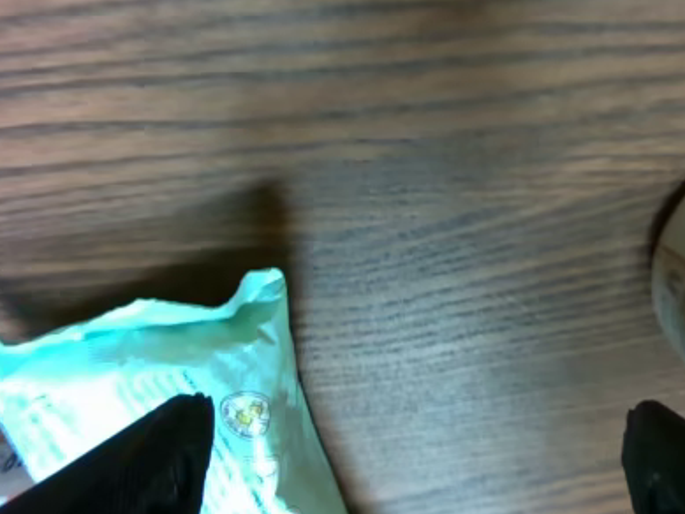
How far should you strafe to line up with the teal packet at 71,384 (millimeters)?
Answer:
Roughly 79mm to the left.
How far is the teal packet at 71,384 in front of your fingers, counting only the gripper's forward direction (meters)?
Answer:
About 0.028m.
